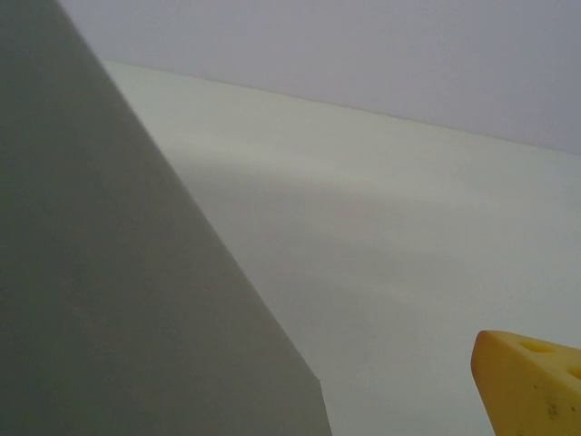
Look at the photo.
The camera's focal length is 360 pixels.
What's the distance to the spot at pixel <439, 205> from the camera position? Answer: 0.377m.
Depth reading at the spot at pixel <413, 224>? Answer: 0.355m or so.
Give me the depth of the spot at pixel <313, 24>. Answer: About 0.410m from the camera.
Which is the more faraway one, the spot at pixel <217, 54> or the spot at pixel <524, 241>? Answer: Looks like the spot at pixel <217, 54>.
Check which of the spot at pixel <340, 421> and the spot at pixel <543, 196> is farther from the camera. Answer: The spot at pixel <543, 196> is further.
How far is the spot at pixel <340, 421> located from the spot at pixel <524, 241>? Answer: About 0.261m, straight-line.
